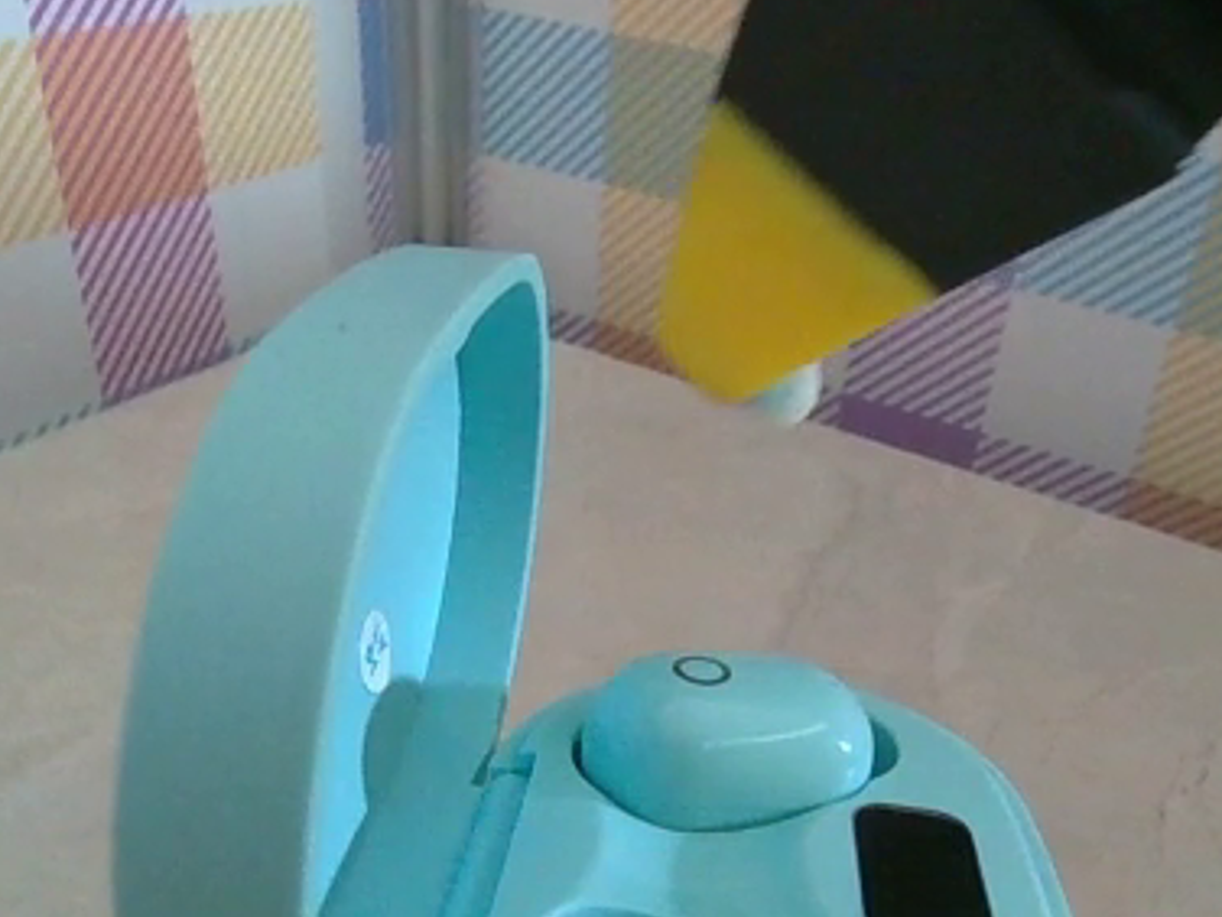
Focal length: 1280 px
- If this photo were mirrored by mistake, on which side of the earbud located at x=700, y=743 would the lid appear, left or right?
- right
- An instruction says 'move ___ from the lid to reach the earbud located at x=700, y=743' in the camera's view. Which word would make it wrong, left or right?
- left
